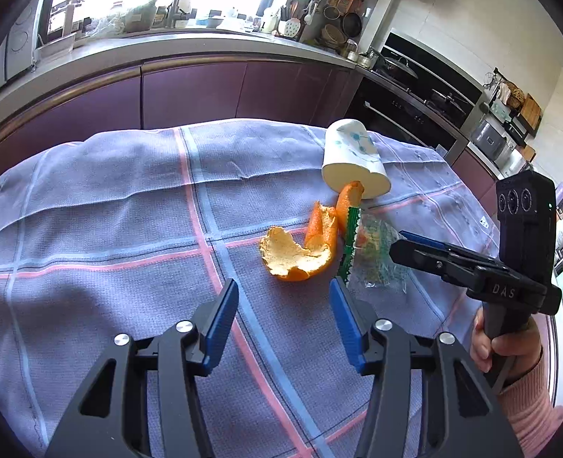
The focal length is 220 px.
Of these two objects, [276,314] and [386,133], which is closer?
[276,314]

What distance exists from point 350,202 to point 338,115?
1.440 m

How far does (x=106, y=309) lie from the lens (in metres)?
0.093

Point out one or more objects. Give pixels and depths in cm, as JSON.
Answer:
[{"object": "cloth", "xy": [100, 216], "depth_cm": 12.6}]

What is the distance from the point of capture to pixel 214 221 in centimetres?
16.2

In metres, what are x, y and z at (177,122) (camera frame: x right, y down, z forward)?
(-0.270, -0.274, 0.487)

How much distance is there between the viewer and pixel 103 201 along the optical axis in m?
0.132

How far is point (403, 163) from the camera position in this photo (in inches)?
13.24

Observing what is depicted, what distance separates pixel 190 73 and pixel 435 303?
2.056 ft

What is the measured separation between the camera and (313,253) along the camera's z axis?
15.4cm

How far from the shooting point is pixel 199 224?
0.512 ft

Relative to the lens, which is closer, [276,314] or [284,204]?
[276,314]

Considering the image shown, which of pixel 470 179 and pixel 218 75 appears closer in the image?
pixel 218 75

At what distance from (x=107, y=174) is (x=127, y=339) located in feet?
0.482

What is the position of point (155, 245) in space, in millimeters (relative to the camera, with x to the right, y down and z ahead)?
(-85, 12, 134)

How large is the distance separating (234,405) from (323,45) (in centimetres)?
208.2

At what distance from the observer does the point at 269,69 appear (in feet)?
2.040

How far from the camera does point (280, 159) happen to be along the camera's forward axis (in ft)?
0.732
